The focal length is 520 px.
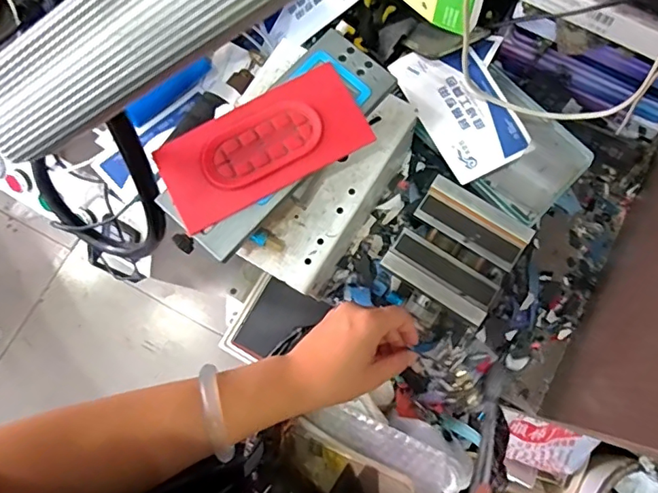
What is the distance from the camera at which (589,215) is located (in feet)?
1.687

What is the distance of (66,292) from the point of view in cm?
137.3

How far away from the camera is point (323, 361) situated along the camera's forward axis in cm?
39.2

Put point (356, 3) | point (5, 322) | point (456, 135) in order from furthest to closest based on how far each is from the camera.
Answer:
point (5, 322) > point (356, 3) > point (456, 135)

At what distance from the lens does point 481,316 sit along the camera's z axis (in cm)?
43.0

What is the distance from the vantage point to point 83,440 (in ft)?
1.056

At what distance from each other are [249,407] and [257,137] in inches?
8.04

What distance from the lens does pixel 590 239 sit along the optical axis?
0.508m

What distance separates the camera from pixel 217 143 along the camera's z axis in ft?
1.355

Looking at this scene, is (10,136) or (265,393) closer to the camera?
(10,136)

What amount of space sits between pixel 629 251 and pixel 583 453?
731 mm

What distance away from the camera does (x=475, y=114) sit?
18.43 inches

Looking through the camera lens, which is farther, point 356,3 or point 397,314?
point 356,3

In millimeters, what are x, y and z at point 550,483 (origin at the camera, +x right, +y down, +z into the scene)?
(486, 519, 1102)

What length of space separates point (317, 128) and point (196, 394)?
0.218 meters

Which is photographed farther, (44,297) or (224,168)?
(44,297)

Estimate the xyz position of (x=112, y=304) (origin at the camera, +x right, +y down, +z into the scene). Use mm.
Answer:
(-536, 145, 1339)

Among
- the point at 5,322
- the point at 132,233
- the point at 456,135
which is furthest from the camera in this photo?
the point at 5,322

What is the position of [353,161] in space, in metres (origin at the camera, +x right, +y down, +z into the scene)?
(0.022, -0.075, 0.458)

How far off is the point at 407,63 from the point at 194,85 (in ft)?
0.755

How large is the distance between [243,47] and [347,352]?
1.166 ft

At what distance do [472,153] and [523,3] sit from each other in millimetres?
140

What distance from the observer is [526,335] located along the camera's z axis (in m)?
0.489
